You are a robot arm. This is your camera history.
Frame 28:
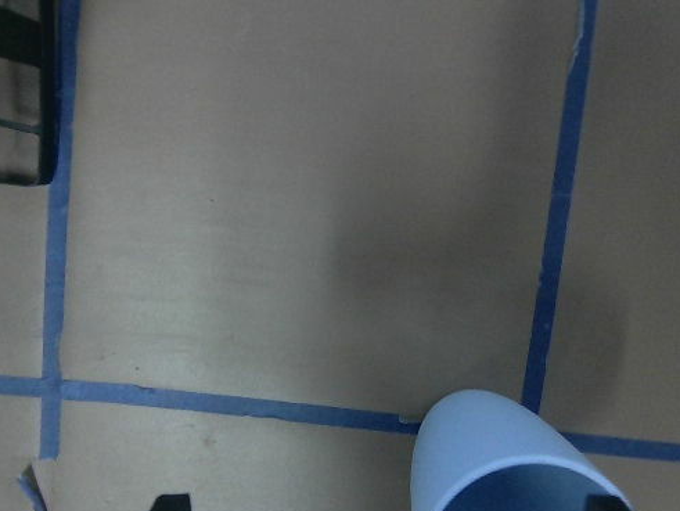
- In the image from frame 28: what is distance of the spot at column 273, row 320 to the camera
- 0.317 meters
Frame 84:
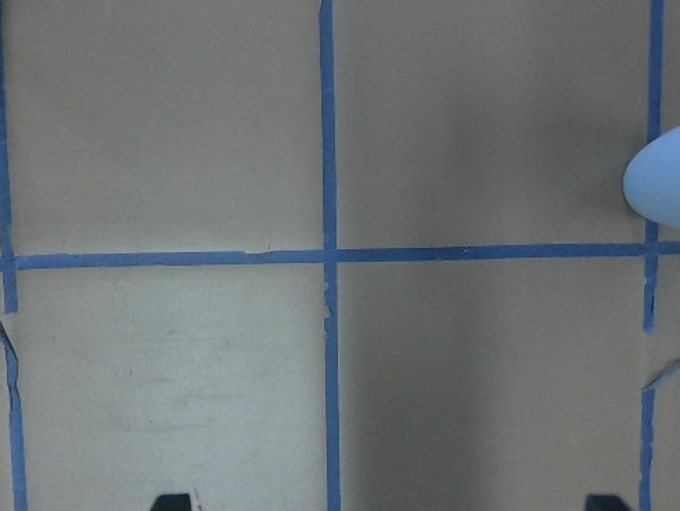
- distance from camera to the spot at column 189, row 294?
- 0.480 meters
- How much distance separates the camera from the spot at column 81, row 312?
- 0.479 meters
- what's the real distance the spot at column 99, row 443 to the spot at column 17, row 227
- 0.174 meters
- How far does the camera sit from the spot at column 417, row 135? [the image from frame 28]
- 0.308 meters
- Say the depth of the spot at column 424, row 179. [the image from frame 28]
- 0.310 meters
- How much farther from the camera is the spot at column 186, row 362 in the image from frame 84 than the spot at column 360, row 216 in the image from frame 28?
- 0.170 meters
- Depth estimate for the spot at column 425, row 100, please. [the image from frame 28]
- 0.306 meters
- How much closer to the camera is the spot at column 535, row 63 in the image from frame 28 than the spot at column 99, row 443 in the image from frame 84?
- 0.178 meters
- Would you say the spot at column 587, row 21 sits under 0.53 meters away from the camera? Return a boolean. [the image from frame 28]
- true
